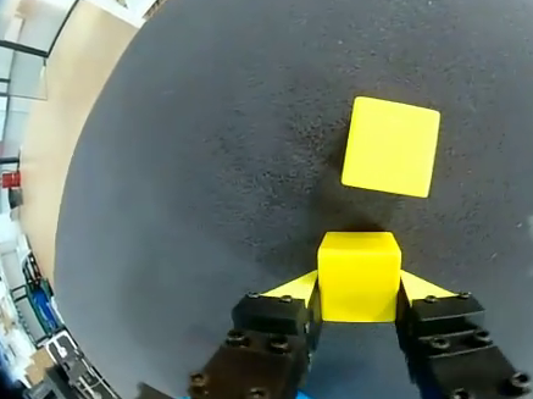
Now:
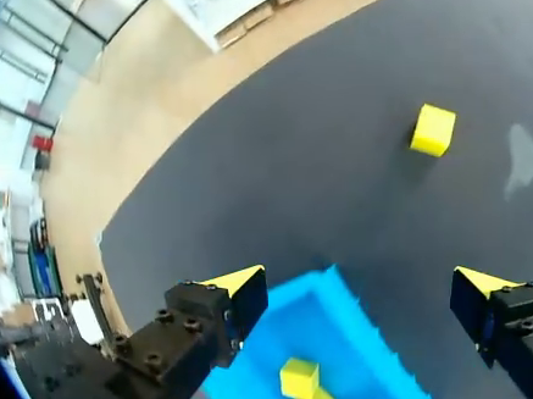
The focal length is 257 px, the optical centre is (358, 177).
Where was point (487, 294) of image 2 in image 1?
on the gripper
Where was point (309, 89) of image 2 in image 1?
[163, 92]
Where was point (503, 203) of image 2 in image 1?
[525, 249]
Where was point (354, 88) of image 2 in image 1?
[229, 71]
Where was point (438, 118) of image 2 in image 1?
[402, 125]
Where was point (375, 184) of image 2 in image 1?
[292, 259]
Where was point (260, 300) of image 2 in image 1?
on the gripper
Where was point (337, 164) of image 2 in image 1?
[222, 227]
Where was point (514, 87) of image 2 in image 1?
out of view
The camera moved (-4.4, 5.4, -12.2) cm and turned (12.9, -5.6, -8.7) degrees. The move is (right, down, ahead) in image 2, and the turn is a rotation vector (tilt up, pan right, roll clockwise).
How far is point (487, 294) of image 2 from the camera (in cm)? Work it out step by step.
Same point in image 1: it moves with the camera, so can't triangulate
Depth by eye ≈ 7.6 cm
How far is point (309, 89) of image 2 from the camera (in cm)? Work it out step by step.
Same point in image 1: (163, 92)
Lens distortion: too large to triangulate
Depth by eye ≈ 25.5 cm
